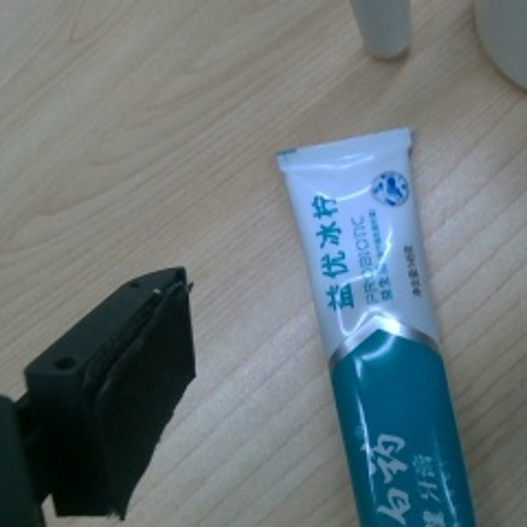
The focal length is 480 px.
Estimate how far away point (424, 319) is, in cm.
14.7
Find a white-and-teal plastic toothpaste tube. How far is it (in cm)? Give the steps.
Location: (348, 176)
Opposite edges: (327, 345), (435, 327)
Apparent size = sqrt((435 - 327)^2 + (345 - 327)^2) = 109 px
Actual size: about 3.4 cm
Depth = focal length * actual size / apparent size = 480 * 3.4 / 109 = 15.0 cm
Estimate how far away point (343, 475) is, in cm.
16.0
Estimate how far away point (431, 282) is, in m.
0.162
